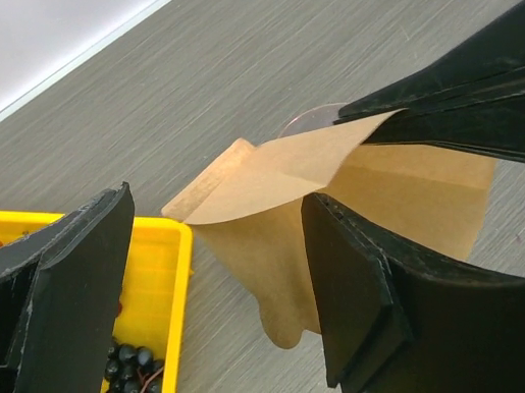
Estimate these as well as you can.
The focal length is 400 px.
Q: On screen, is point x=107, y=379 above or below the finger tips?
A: below
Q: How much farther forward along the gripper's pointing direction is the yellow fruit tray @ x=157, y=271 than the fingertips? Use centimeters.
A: 11.2 centimeters
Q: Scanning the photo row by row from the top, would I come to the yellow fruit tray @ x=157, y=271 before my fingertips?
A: no
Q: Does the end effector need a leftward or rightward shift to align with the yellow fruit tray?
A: left
